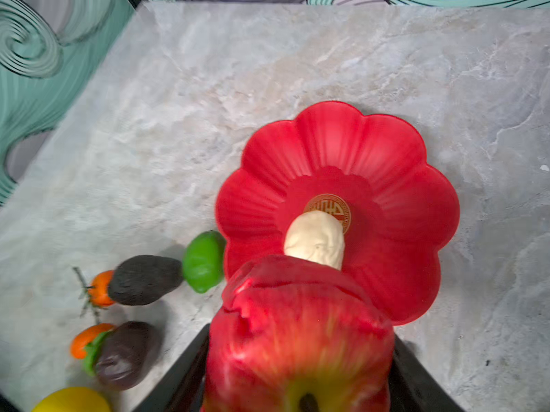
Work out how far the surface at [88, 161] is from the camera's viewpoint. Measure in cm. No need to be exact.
44
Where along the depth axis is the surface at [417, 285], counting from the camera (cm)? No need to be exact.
21
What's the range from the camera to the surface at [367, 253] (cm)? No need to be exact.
26
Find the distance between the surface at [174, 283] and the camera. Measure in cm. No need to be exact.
30
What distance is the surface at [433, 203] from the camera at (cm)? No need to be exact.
23
